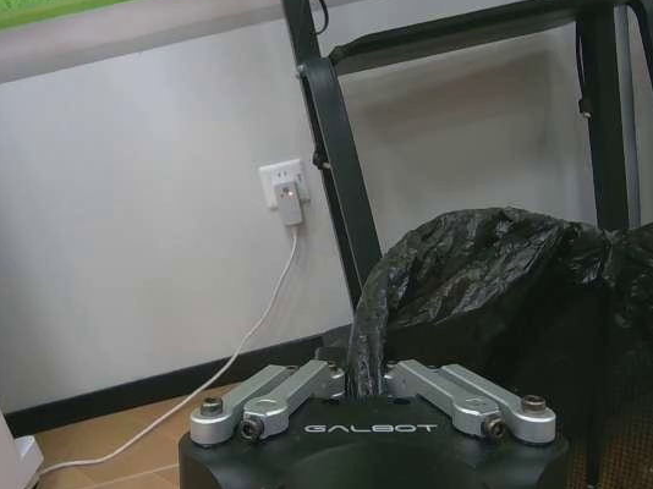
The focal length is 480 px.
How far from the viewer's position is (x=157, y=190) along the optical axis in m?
0.948

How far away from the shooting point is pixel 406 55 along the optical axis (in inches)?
31.30

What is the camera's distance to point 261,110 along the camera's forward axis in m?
0.932

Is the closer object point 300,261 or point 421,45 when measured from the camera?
point 421,45

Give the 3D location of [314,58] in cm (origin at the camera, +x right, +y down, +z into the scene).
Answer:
(-1.7, -27.4, 70.6)

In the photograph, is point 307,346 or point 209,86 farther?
point 307,346

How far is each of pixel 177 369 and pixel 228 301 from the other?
19.1cm

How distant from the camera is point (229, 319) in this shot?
1025 millimetres

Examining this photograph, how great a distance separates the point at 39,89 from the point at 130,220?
285 mm

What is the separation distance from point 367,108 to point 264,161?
230 millimetres

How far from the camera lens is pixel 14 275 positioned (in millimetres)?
960

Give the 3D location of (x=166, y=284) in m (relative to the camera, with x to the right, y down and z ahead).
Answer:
(-0.330, 0.083, 0.994)

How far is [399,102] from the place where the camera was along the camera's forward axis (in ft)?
3.135

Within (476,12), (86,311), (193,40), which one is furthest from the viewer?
(86,311)

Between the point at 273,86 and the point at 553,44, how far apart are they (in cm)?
56.9

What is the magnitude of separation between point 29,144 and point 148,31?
31.1 cm

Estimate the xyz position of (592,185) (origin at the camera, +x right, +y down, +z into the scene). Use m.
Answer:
(0.579, -0.129, 1.036)

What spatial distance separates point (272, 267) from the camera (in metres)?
1.007

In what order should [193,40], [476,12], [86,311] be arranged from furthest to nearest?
[86,311], [193,40], [476,12]

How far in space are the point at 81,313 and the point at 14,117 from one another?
399 millimetres

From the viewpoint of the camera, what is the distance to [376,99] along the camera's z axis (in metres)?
0.950

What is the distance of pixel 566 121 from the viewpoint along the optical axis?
99.9 cm
